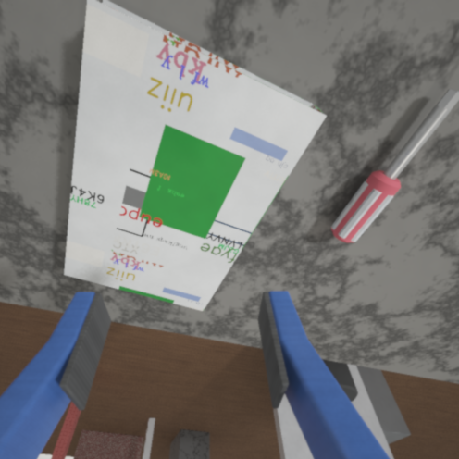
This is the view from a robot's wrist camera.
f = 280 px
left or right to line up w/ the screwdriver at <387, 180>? right
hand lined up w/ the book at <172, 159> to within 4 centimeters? yes
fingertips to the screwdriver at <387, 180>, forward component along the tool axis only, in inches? 4.6 inches
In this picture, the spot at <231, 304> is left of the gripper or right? right
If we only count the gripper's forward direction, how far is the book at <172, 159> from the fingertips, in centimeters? 11.5 centimeters
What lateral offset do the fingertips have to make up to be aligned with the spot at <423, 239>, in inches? 8.5 inches to the right
